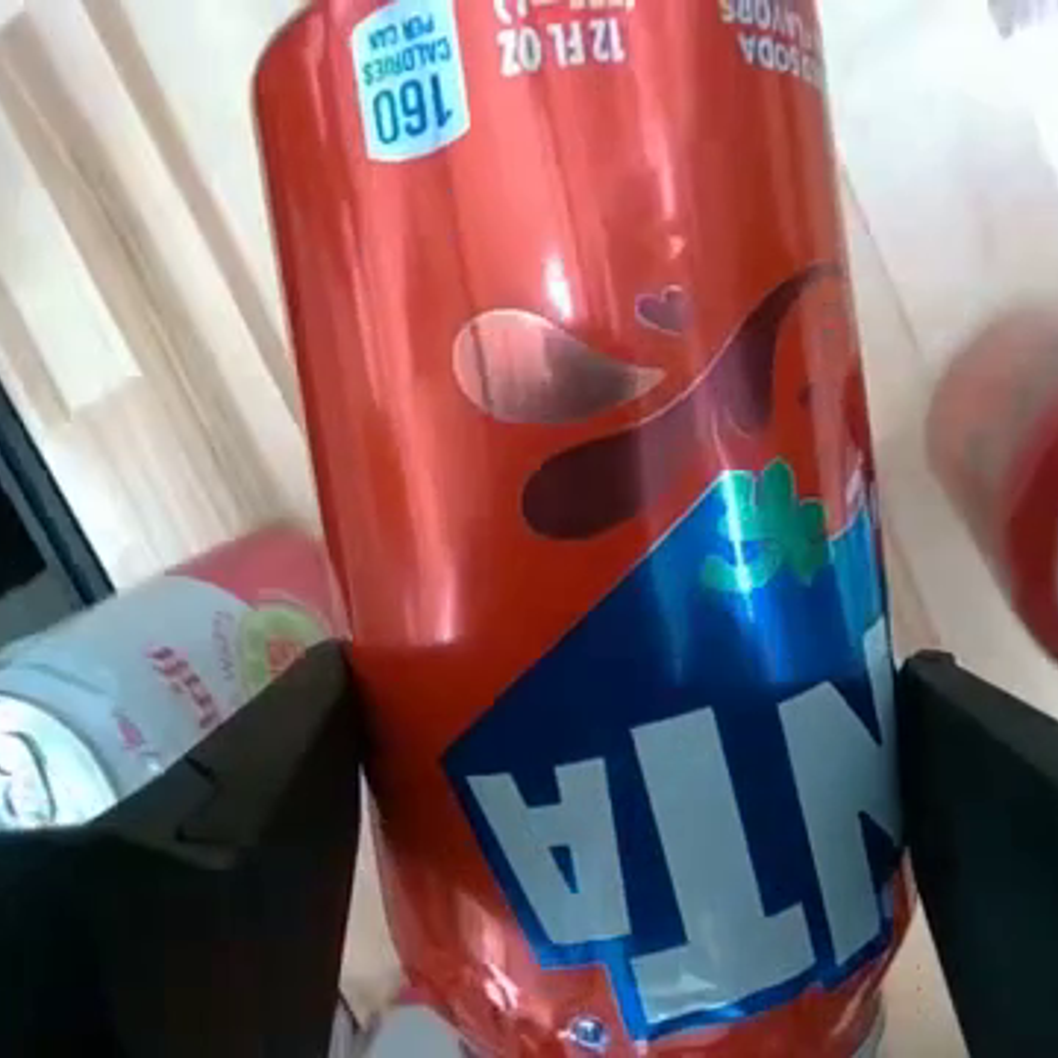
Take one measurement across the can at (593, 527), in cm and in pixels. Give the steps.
Actual size ≈ 5.3 cm
Edge pixels: (332, 559), (872, 493)
Size in pixels = √((872 - 332)² + (559 - 493)²) = 544 px
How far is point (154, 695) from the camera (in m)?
0.21
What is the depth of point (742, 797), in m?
0.08
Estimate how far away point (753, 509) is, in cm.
8.2
